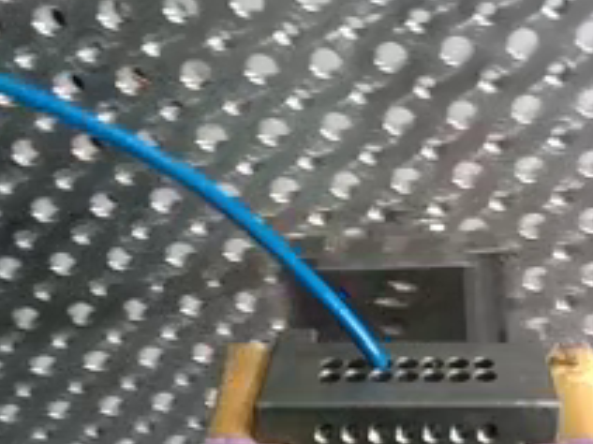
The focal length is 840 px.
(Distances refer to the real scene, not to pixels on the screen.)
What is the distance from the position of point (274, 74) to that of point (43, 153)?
81mm

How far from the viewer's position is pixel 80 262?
0.997ft

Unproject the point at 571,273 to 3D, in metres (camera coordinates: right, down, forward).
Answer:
(0.094, 0.018, 0.281)

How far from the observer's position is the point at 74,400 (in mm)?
329

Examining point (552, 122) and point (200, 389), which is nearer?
point (552, 122)

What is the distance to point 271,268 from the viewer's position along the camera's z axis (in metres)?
0.29

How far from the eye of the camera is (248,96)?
0.27 m

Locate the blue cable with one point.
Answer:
(85,125)

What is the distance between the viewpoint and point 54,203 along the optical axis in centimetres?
29.7

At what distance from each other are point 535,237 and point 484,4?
7.9 cm

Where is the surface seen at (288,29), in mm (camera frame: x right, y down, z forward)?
(-2, -58, 261)

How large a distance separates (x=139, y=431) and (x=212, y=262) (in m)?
0.08

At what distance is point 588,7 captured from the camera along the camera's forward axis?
246 mm

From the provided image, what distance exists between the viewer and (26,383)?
1.084 ft

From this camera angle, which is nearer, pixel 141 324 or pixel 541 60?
pixel 541 60

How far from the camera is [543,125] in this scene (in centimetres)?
26.2

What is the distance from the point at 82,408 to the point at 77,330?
0.04 m

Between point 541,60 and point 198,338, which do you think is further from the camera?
point 198,338
